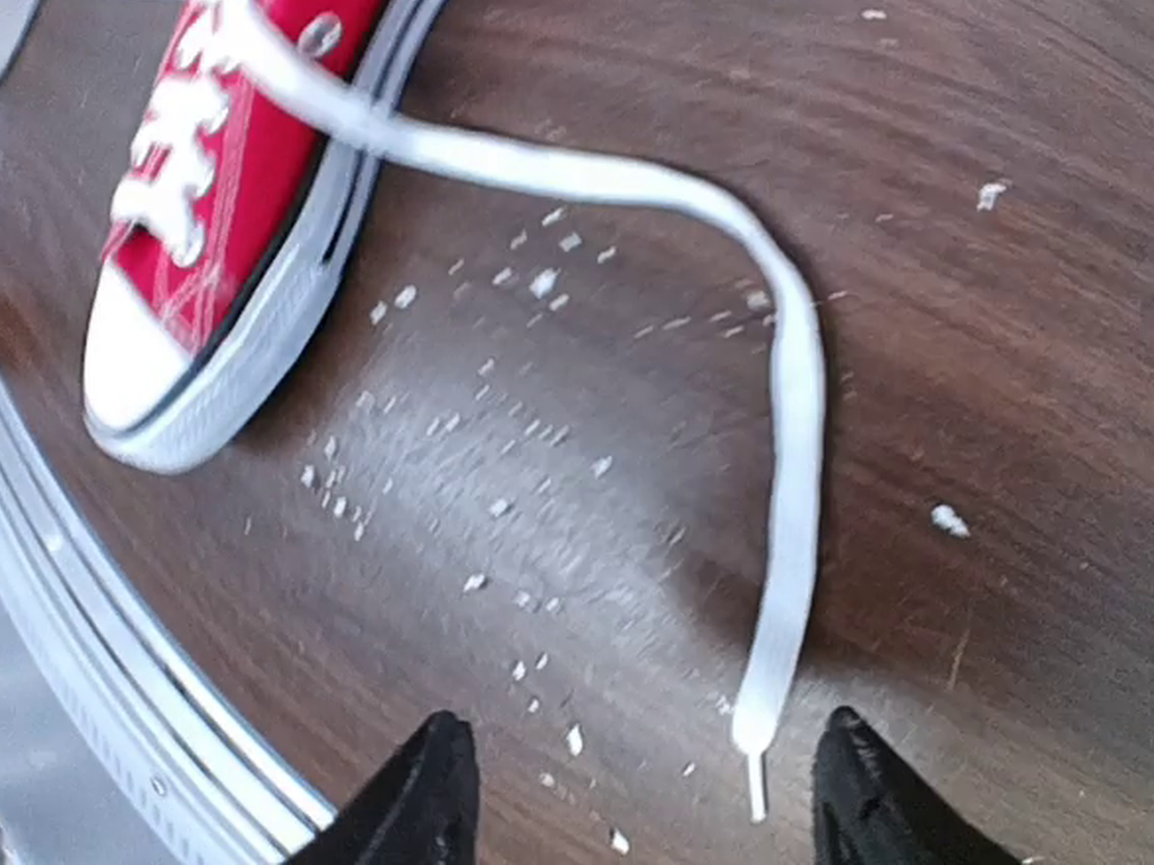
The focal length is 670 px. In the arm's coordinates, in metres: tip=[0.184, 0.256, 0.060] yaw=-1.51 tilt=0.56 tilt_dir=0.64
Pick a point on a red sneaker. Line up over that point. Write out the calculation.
Red sneaker: pixel (238, 207)
Going straight down, the gripper lands at: (715, 643)
Gap right in the picture ~ -0.099 m
Gap up in the picture ~ 0.101 m
Picture right, in the arm's axes = (cos(yaw), sin(yaw)) = (cos(-1.51), sin(-1.51)) = (0.061, -0.998)
Picture up, in the arm's axes = (-sin(yaw), cos(yaw)) = (0.998, 0.061)
Move = gap right * picture right + gap up * picture up = -0.099 * (0.061, -0.998) + 0.101 * (0.998, 0.061) = (0.095, 0.105) m
Goal = tip + move = (0.184, 0.256) + (0.095, 0.105) = (0.279, 0.361) m
Length of the move = sqrt(0.095**2 + 0.105**2) = 0.142 m
Lined up already (within 0.02 m)? 0.142 >= 0.02, so no
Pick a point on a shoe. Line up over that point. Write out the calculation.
Shoe: pixel (177, 374)
Going straight down, the gripper lands at: (715, 643)
Gap right in the picture ~ -0.122 m
Gap up in the picture ~ 0.063 m
Picture right, in the arm's axes = (cos(yaw), sin(yaw)) = (cos(-1.51), sin(-1.51)) = (0.061, -0.998)
Picture up, in the arm's axes = (-sin(yaw), cos(yaw)) = (0.998, 0.061)
Move = gap right * picture right + gap up * picture up = -0.122 * (0.061, -0.998) + 0.063 * (0.998, 0.061) = (0.055, 0.126) m
Goal = tip + move = (0.184, 0.256) + (0.055, 0.126) = (0.239, 0.382) m
Length of the move = sqrt(0.055**2 + 0.126**2) = 0.137 m
Lined up already (within 0.02 m)? 0.137 >= 0.02, so no
